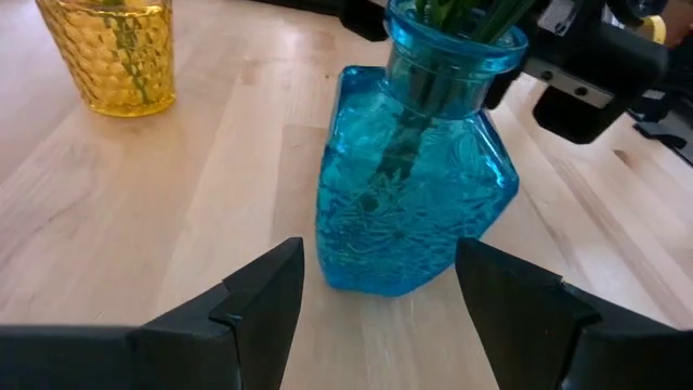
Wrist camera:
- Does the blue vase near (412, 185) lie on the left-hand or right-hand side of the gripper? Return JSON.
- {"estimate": "right"}
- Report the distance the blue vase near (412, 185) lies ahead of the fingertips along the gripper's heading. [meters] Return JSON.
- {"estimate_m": 0.021}
